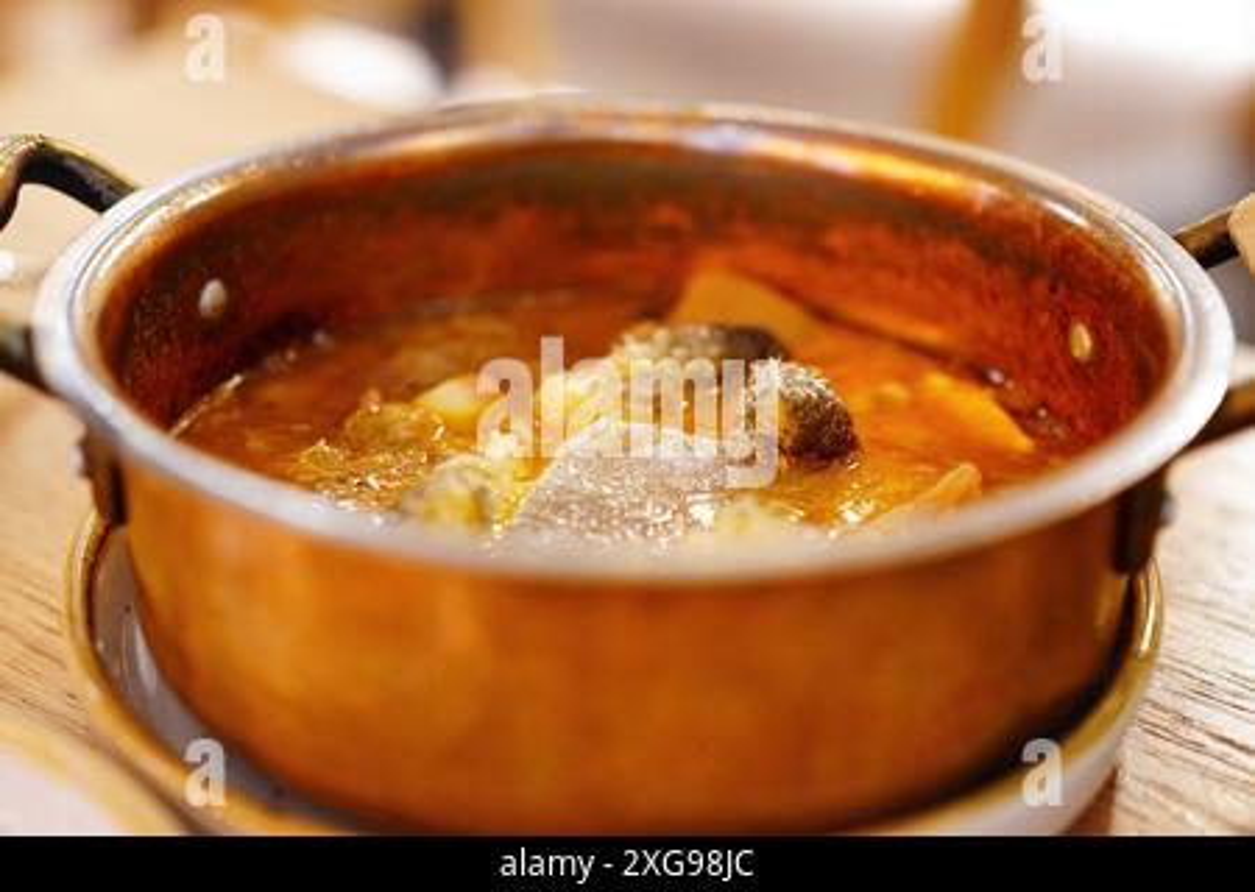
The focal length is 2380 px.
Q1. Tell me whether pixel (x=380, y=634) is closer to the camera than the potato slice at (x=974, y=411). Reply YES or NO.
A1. YES

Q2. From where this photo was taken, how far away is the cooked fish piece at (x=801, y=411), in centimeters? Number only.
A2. 40.6

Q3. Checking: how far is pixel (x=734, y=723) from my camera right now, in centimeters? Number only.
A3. 33.1

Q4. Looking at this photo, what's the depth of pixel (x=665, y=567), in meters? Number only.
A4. 0.316

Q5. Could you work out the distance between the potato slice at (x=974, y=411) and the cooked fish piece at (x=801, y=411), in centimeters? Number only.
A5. 5.3

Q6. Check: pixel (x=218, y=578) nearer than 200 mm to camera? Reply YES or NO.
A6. NO

